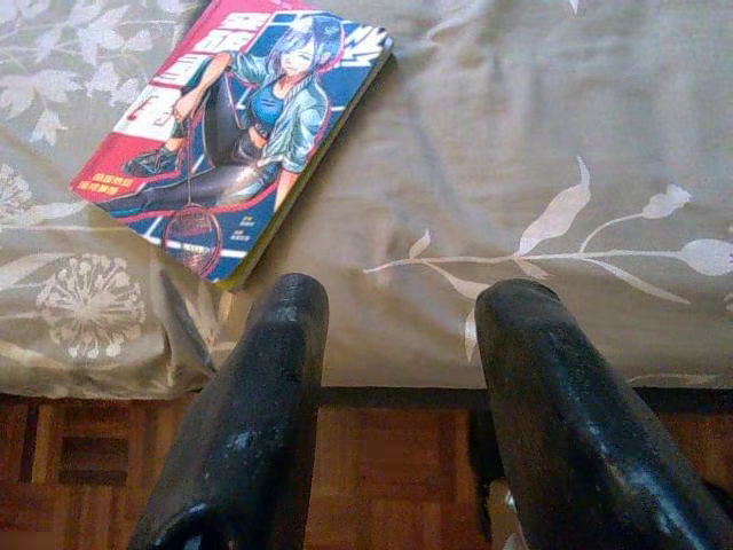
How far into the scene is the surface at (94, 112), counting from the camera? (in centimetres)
About 28.9 cm.
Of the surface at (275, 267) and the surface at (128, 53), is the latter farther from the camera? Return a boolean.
true
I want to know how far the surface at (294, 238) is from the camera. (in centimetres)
The depth is 25.4 cm.
